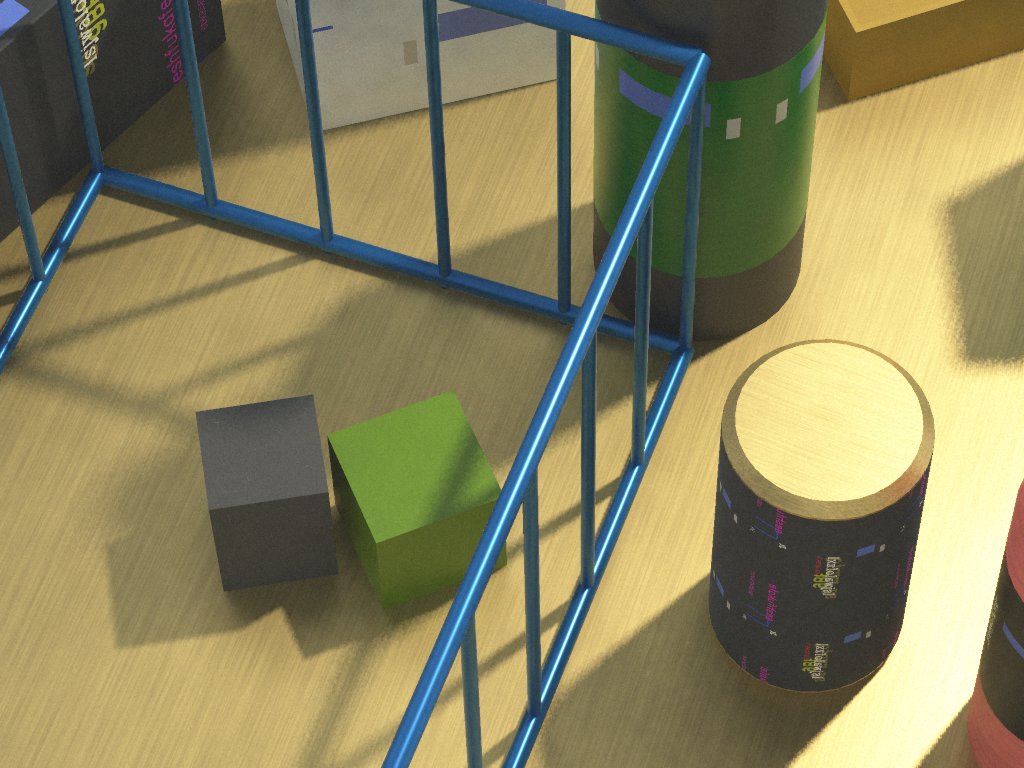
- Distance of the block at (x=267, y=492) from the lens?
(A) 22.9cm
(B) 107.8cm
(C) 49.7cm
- (B) 107.8cm
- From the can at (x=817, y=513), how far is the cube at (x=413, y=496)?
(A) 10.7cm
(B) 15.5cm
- (B) 15.5cm
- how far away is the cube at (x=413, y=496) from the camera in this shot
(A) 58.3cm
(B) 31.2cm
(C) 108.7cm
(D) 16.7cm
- (C) 108.7cm
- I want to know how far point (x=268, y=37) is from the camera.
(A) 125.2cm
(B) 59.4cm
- (A) 125.2cm
